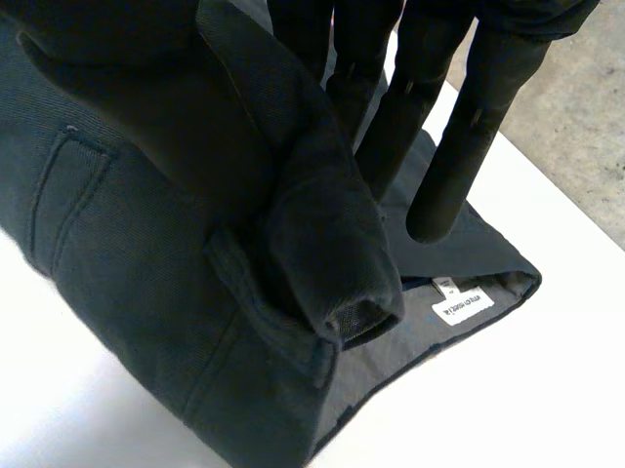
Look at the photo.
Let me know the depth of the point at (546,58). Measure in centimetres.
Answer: Around 58.0cm.
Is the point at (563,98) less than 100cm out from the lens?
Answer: Yes.
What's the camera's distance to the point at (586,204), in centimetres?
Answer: Around 58.5cm.
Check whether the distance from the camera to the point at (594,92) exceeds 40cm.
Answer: Yes.
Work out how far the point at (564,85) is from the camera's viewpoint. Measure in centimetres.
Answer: Around 57.1cm.
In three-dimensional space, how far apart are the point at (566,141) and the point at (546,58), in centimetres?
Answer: Around 13.2cm.
